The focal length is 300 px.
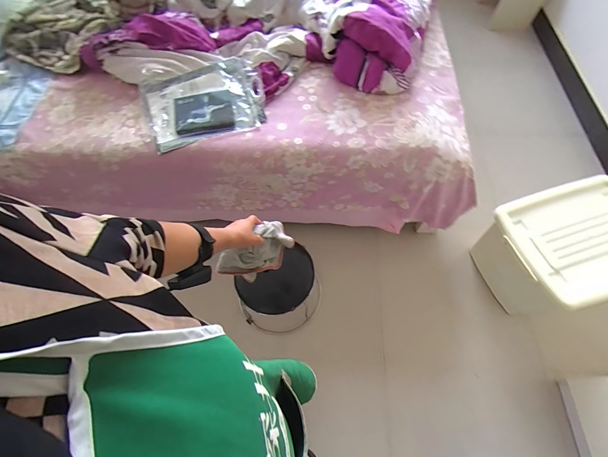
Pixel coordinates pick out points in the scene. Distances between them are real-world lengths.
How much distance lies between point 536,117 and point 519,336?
129.3 cm

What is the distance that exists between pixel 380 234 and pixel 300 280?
45.6 centimetres

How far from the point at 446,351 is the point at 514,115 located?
1.451 metres

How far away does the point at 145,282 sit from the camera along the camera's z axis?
241 millimetres

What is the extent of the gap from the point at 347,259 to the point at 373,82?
0.688 m

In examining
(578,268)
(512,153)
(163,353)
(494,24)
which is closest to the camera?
(163,353)

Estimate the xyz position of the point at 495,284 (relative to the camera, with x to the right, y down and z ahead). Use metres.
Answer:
(0.796, 0.233, 1.261)

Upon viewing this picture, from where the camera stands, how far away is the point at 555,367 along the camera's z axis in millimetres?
1107

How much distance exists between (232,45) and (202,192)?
0.610 metres

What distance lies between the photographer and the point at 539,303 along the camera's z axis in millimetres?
1188

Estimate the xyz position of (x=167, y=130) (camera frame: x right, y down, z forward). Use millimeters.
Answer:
(-476, -342, 1063)

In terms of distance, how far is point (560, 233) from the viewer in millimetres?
1048

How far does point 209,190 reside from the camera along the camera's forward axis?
1180 millimetres

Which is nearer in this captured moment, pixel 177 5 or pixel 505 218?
pixel 505 218

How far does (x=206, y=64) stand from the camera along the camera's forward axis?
1.126m

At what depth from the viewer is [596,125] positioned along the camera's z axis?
5.246 feet

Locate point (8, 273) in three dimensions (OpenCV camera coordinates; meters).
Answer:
(-0.157, 0.024, 0.161)

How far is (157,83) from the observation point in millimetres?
1132

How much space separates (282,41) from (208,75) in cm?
30.7

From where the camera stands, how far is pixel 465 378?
43.98 inches

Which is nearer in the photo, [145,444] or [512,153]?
[145,444]

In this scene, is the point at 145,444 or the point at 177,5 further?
the point at 177,5

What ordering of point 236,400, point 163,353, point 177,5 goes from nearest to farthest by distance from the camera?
point 163,353 < point 236,400 < point 177,5
